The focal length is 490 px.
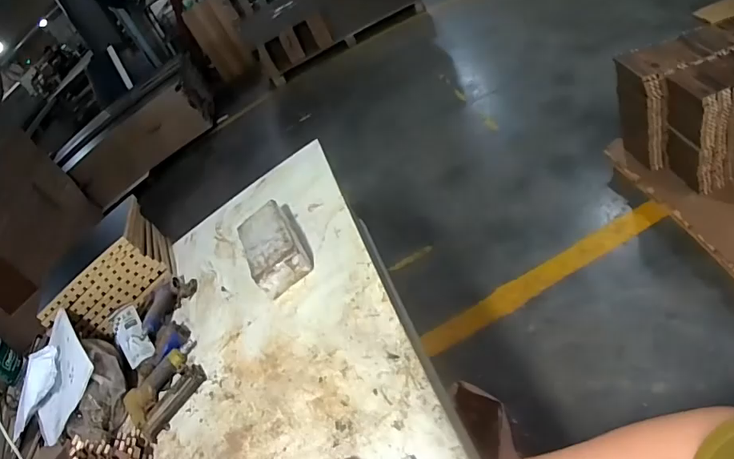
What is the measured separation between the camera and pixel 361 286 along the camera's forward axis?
2.768ft

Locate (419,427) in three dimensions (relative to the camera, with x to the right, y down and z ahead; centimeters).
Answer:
(6.5, 26.2, 61.5)

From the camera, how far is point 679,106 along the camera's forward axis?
4.652 feet

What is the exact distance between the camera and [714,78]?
133.5 cm

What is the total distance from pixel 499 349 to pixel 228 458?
110.3cm

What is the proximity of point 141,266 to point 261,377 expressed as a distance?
52.8cm

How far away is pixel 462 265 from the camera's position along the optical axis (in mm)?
1893

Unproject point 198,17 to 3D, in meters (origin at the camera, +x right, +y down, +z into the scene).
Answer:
(-2.208, -2.655, 5.542)

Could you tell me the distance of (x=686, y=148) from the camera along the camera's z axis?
149.8 centimetres

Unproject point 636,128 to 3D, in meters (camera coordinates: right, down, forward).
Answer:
(1.009, -0.413, 1.659)

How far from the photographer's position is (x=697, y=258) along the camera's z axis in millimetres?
1426

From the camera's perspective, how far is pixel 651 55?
150.5 cm

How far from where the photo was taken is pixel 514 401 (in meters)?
1.492

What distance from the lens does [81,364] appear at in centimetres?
90.7
